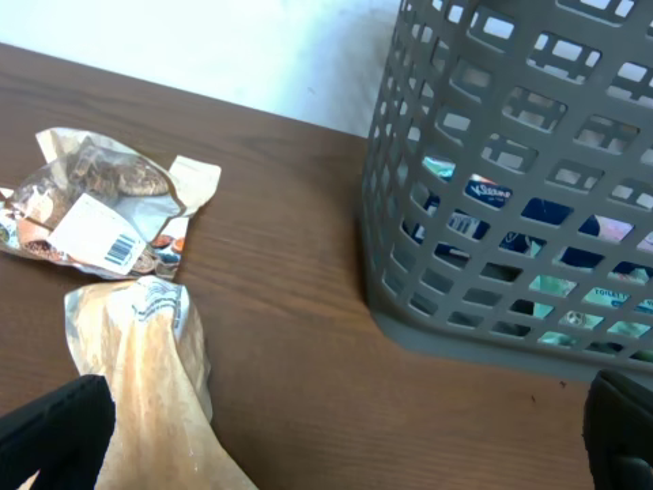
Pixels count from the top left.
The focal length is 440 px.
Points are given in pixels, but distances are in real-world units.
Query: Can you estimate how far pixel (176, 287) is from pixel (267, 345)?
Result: 84 mm.
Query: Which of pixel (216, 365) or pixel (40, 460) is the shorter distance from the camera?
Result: Pixel (40, 460).
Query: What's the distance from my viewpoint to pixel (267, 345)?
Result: 293 mm.
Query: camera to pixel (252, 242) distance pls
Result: 371 mm.
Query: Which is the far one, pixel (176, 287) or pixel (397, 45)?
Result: Pixel (397, 45).
